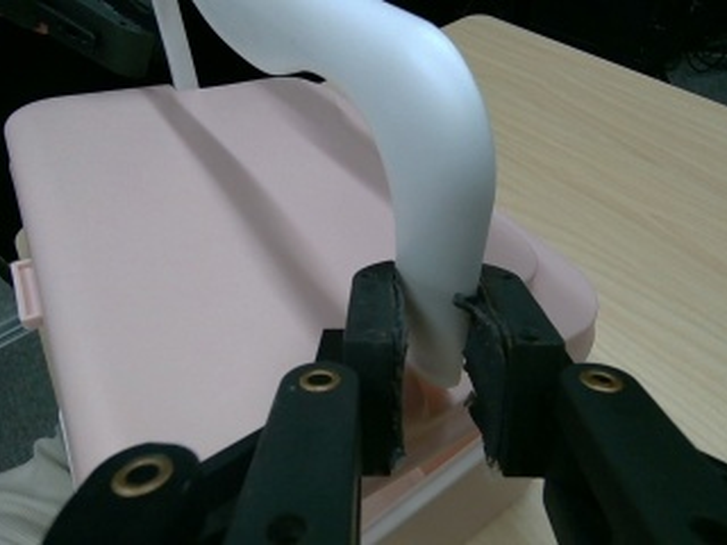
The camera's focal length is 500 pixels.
the spot at <357, 341> distance from viewpoint ... 75 mm
deeper of the spot at <210, 314> and the spot at <119, 418> ... the spot at <210, 314>
the spot at <119, 418> ↔ the spot at <603, 151> distance ... 436 mm
the spot at <348, 339> depth estimate ... 75 mm
sensor-to-spot at <603, 151> distance ... 426 mm
line length the spot at <357, 341> to the spot at <210, 314> ... 80 mm
